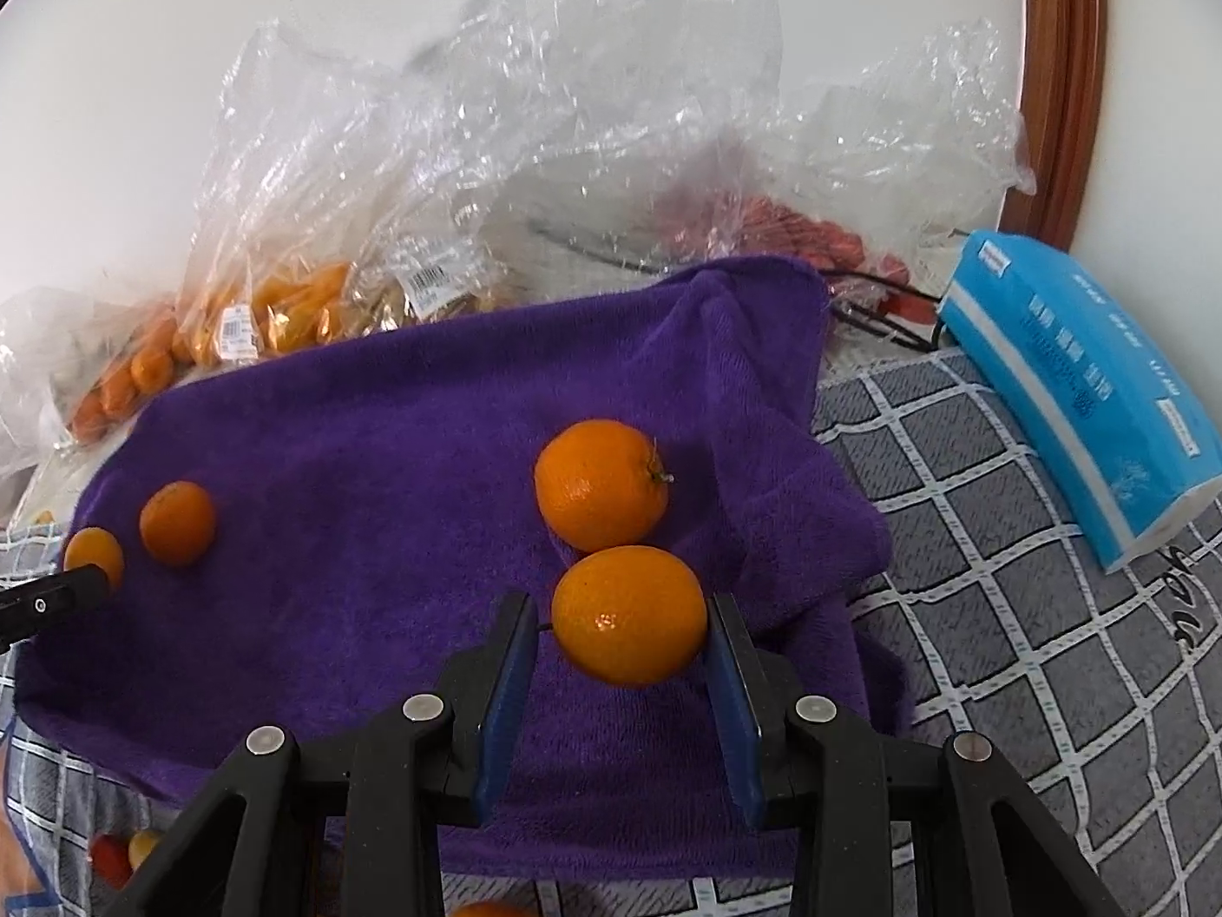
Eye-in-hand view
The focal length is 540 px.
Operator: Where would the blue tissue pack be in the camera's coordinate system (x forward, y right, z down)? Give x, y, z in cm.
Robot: [15.9, 17.4, -3.5]
